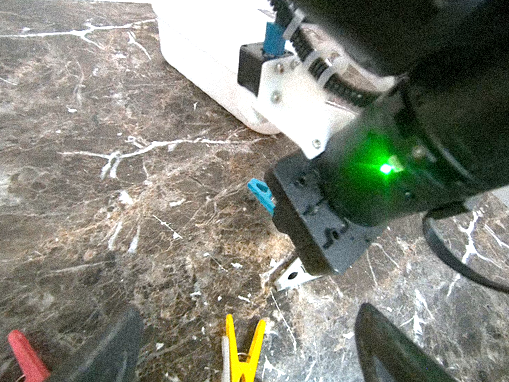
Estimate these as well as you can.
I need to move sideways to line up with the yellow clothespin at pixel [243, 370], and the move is 0.3 cm left.
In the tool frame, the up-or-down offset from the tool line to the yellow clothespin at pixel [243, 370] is 9.1 cm down.
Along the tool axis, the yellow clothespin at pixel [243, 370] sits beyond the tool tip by 2.7 cm.
